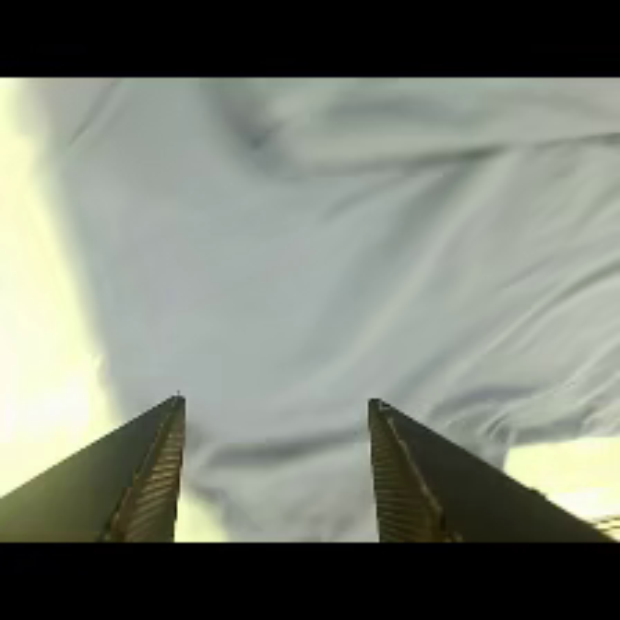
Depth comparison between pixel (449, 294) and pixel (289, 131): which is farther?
pixel (449, 294)
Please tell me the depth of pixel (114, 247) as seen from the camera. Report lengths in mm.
246
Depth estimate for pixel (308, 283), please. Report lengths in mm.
292
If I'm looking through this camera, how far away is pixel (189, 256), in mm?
260
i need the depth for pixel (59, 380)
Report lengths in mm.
272
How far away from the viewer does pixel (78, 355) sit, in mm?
268
